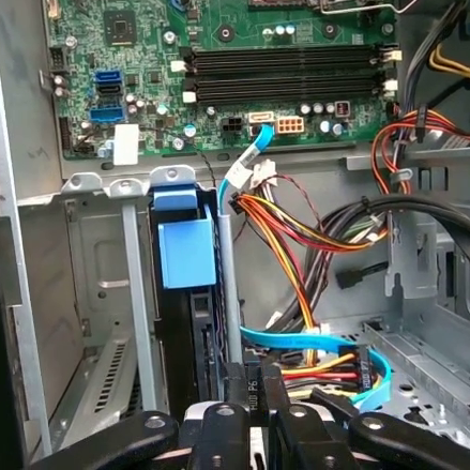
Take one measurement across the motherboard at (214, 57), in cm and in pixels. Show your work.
Physical span ≈ 23.2 cm
Edges: (49, 57), (393, 57)
Span in the image = 393 - 49 = 344 px
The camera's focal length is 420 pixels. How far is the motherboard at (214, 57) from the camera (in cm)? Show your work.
Depth = focal length · physical span / span in the image = 420 · 23.2 / 344 = 28.3 cm
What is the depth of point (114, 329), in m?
0.319
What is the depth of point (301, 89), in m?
0.297
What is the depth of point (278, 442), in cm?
10.3
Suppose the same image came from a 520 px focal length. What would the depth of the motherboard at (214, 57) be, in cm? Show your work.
Depth = focal length · physical span / span in the image = 520 · 23.2 / 344 = 35.1 cm
